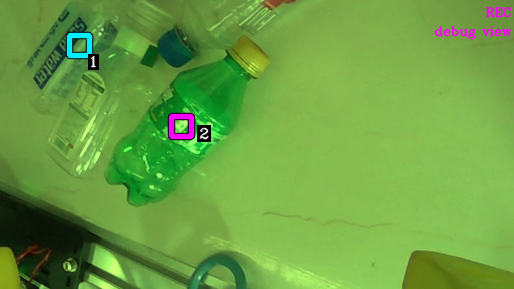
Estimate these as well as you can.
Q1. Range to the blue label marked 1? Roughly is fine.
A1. 370 mm.

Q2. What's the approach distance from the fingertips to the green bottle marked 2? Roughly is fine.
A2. 205 mm.

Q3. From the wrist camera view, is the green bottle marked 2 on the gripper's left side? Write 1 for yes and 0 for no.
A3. 1

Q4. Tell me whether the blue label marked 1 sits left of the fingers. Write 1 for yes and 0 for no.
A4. 1

